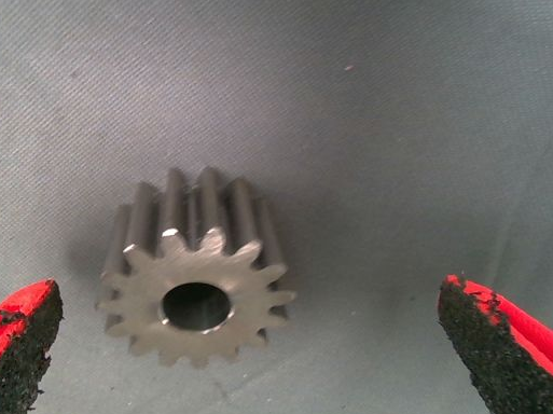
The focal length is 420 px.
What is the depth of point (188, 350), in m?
0.094
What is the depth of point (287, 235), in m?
0.110
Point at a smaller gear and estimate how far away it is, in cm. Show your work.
Pixel: (196, 268)
Opposite edges: (101, 295), (277, 239)
Size in pixels = sqrt((277 - 101)^2 + (295 - 239)^2) = 185 px
Actual size ≈ 3.9 cm
Distance from the camera = focal length * actual size / size in pixels = 420 * 3.9 / 185 = 8.9 cm
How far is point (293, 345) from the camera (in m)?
0.133
